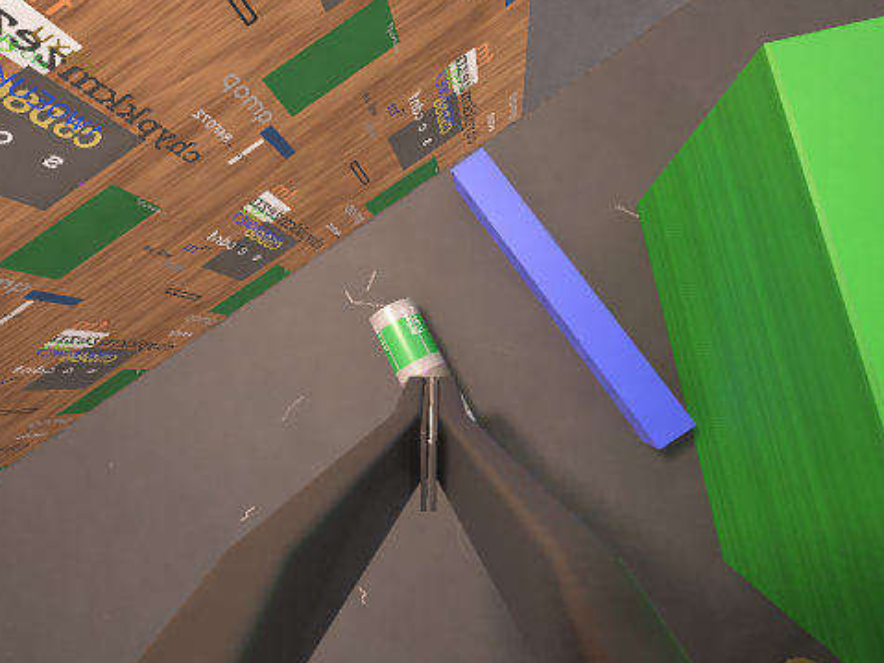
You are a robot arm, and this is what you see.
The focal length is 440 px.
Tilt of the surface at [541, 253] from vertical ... 90 deg
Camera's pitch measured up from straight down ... 9 deg
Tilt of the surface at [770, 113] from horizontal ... 90 deg
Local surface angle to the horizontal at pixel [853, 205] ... 0 deg
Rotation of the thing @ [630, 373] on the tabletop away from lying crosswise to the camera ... 56 deg
